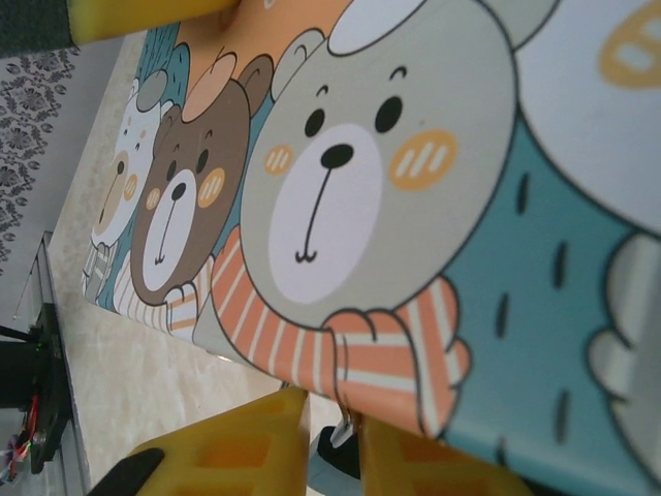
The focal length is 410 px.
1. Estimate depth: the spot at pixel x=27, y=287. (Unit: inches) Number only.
25
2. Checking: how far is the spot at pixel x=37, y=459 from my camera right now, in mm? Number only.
348
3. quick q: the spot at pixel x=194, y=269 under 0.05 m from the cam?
no
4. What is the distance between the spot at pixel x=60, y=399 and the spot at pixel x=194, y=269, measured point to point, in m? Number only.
0.36
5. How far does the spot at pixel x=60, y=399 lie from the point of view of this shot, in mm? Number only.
344
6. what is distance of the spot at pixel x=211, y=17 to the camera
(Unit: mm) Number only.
94
